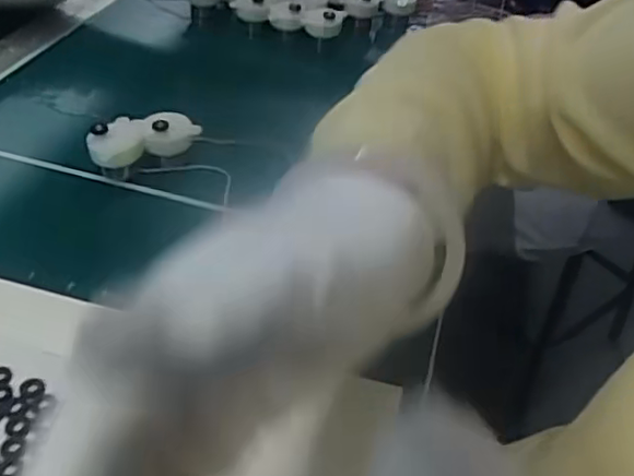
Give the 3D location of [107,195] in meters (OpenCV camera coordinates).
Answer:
(-0.127, -0.026, 0.409)

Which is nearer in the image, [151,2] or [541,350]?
[151,2]

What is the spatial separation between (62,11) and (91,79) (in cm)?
10.4

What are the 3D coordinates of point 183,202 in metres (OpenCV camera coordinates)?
(-0.081, -0.022, 0.408)

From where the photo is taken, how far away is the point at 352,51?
23.75 inches

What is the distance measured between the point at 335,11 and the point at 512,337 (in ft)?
2.291

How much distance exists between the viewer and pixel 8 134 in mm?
441

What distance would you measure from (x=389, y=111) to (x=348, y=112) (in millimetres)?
17

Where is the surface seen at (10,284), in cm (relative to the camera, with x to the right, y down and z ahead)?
(-15.9, 2.4, 34.8)

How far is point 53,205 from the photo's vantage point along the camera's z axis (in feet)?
1.315

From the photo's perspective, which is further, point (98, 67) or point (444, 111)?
point (98, 67)

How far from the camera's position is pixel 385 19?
630mm

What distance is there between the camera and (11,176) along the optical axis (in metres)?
0.419

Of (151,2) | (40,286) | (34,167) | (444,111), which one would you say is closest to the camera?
(444,111)

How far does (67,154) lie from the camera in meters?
0.432

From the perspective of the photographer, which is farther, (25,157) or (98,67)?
(98,67)

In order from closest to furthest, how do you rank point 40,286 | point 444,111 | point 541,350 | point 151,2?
1. point 444,111
2. point 40,286
3. point 151,2
4. point 541,350

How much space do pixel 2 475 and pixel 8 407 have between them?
32 millimetres

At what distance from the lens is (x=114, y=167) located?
16.14 inches

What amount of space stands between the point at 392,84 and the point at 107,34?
0.400 meters

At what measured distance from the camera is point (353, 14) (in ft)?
1.985

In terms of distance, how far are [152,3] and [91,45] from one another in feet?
0.287

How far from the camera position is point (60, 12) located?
0.592 metres
